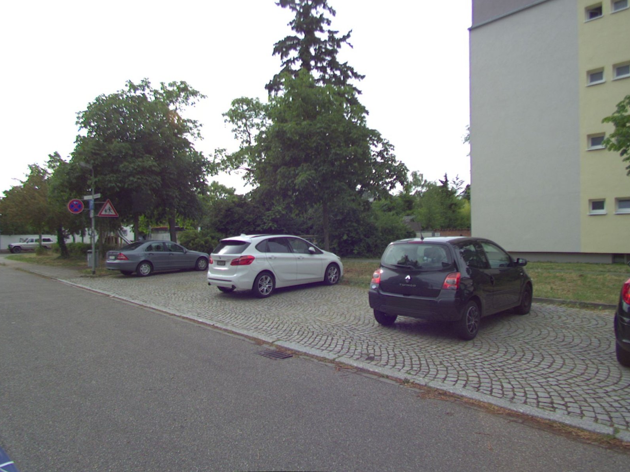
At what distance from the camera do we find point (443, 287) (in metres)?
5.76

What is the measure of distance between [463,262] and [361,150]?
8.01 meters

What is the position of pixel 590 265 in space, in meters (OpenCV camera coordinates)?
(10.86, 1.15, 16.47)

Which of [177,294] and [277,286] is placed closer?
[277,286]

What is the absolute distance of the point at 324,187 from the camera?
1459 cm

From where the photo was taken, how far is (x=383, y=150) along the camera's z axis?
1475 cm

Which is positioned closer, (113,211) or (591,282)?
(591,282)

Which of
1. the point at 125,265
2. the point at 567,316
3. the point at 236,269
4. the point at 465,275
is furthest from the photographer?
the point at 125,265

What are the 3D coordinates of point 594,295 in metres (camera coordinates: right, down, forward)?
(5.63, 1.18, 8.41)

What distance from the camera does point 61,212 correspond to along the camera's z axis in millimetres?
22734

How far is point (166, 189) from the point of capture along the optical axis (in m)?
17.3

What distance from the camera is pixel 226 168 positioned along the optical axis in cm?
2636

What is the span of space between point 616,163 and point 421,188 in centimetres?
3599

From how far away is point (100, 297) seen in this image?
10786mm

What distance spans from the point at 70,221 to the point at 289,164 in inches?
612

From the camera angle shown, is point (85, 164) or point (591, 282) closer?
point (591, 282)

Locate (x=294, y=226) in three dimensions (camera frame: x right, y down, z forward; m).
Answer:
(-1.51, -0.68, 28.13)

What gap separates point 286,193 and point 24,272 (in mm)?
14348

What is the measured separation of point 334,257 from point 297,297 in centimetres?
236

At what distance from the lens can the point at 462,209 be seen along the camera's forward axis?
60.0 meters

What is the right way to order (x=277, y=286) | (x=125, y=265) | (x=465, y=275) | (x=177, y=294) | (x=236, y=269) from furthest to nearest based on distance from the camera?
1. (x=125, y=265)
2. (x=177, y=294)
3. (x=277, y=286)
4. (x=236, y=269)
5. (x=465, y=275)

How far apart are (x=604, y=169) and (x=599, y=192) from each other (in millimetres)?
941

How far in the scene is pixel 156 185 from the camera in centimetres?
1651
